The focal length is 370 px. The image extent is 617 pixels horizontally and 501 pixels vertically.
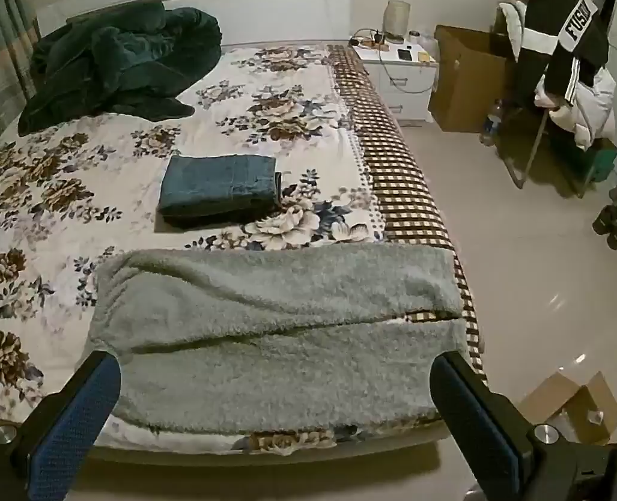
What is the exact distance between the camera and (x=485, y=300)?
4.793ft

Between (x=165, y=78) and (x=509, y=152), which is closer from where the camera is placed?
(x=165, y=78)

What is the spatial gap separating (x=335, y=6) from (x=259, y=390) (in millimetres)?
1944

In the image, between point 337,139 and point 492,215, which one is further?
point 492,215

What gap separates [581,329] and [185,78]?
84.02 inches

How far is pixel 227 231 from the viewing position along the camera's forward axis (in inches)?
36.54

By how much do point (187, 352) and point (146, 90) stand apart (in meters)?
1.093

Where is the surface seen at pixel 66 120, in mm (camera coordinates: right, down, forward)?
(-1016, -555, 1264)

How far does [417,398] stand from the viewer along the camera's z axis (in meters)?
0.698

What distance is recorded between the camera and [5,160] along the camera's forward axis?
44.21 inches

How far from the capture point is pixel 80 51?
1.244m

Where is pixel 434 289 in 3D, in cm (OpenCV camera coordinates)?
(28.8, 9.0, 81.5)

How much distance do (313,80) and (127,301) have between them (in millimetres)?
1211

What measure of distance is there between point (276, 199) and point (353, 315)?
0.366 m

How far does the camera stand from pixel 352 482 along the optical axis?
970mm

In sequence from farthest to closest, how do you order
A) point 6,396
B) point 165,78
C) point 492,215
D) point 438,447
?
point 492,215
point 165,78
point 438,447
point 6,396

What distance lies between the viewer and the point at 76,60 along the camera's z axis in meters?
1.237

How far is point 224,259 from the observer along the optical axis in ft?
2.834

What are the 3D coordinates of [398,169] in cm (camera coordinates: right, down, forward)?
(28.2, -25.1, 111.7)

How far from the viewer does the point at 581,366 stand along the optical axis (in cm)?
126.4

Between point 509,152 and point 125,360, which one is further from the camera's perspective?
point 509,152

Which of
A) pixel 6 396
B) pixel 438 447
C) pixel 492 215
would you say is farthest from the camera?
pixel 492 215

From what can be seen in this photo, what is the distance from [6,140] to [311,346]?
158.1 cm
